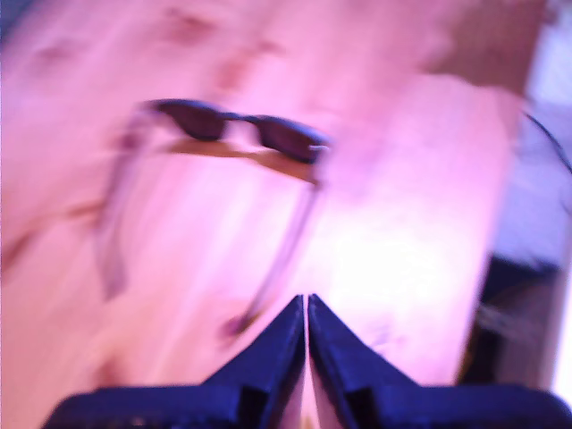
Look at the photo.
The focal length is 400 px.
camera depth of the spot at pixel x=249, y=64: 372 millimetres.
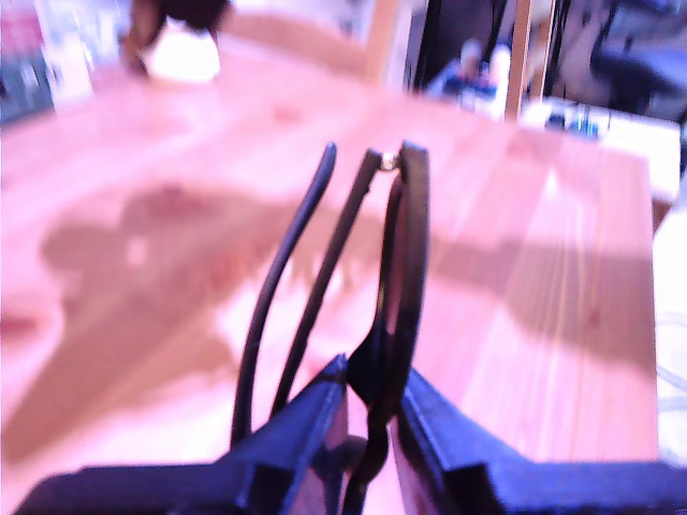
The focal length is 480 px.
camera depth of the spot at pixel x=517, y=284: 254 millimetres.
